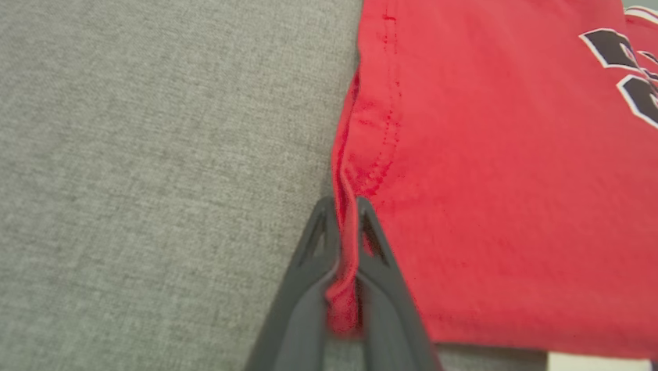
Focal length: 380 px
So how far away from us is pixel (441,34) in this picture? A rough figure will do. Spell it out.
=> one hundred eighty-six millimetres
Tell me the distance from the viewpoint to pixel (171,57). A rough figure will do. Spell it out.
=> one hundred thirty-five millimetres
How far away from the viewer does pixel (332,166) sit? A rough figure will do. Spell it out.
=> one hundred fifteen millimetres
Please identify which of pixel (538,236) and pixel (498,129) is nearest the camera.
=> pixel (538,236)
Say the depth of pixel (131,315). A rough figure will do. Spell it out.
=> eighty-six millimetres
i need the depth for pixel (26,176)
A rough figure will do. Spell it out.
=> ninety-seven millimetres
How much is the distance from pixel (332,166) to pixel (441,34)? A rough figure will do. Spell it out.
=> one hundred thirteen millimetres
